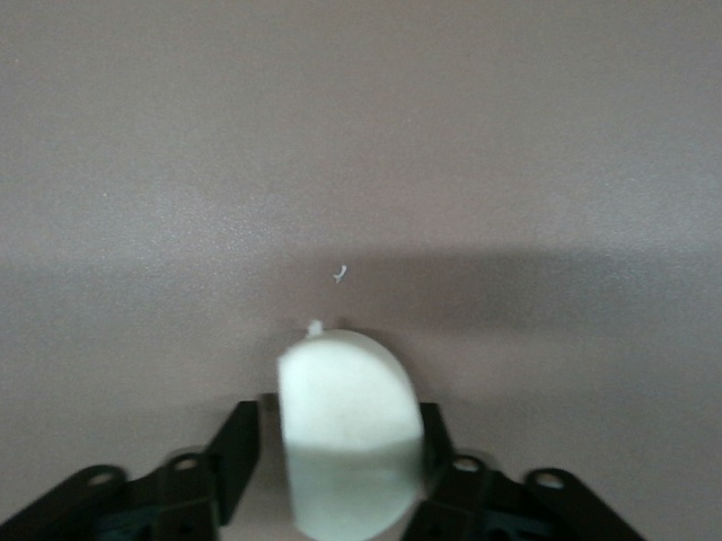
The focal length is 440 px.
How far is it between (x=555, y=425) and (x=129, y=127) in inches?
7.36

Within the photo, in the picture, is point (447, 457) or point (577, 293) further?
point (577, 293)

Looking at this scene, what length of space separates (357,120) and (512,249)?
7.2 cm

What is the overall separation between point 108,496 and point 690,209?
20.0 cm

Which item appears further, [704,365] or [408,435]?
[704,365]

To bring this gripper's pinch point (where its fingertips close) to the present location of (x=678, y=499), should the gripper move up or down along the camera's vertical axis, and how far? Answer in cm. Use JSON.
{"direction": "down", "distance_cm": 2.0}

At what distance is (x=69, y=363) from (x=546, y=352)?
0.566 feet

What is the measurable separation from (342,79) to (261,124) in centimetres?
3.3

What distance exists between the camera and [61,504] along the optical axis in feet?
0.314

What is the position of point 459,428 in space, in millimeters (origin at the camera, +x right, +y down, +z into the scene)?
(35, 56, 158)

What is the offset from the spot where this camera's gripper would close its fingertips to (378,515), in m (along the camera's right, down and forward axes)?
(0.015, 0.012, -0.029)

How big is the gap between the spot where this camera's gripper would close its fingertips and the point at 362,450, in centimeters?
3.4

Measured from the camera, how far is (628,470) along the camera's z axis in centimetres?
15.9

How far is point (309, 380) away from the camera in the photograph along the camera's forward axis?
135 millimetres

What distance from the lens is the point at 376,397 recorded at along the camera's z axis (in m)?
0.135

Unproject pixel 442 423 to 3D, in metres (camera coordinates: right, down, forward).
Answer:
(0.025, 0.048, 0.140)

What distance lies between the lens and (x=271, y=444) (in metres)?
0.158

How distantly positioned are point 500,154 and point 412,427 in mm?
98

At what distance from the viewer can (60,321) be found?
6.14 inches

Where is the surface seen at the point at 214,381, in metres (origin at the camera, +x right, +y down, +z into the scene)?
(-0.054, 0.038, 0.157)

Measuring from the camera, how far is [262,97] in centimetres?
15.4

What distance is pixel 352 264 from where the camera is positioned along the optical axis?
15.6 centimetres

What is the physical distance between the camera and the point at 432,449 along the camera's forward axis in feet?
0.416

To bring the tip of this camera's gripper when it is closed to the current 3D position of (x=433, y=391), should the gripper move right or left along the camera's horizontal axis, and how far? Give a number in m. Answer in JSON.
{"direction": "right", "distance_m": 0.035}
